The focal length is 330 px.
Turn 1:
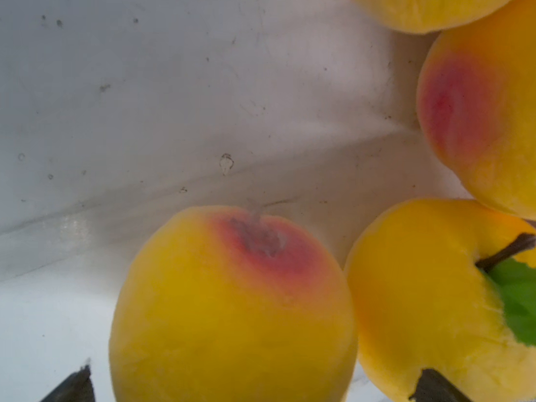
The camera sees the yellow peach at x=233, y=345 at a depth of 77 millimetres.
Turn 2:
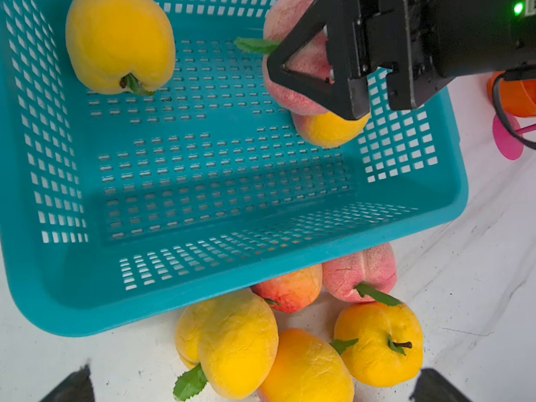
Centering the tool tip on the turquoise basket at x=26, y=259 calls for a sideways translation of 107 millimetres to the left.
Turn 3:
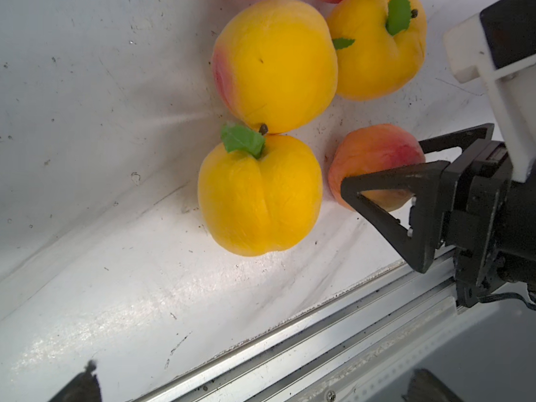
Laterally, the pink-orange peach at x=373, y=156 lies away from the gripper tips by 92 millimetres to the right.
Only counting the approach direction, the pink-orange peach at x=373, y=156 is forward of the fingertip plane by 156 millimetres.
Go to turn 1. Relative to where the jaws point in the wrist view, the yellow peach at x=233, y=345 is 25 millimetres up.
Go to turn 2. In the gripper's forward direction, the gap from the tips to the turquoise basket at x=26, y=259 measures 69 millimetres.
